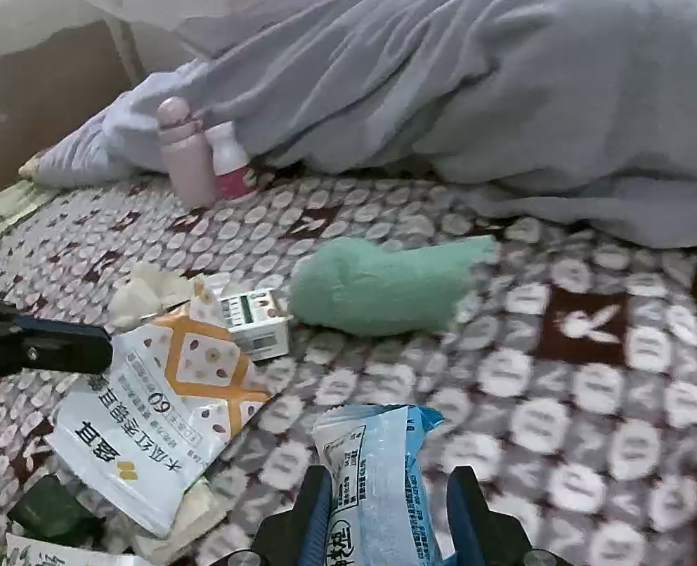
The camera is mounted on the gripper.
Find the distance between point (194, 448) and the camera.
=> 207 mm
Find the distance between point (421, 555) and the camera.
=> 78 mm
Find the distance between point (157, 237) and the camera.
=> 537 mm
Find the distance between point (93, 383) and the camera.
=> 191 mm
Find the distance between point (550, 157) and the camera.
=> 254 mm
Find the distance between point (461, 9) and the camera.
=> 259 mm
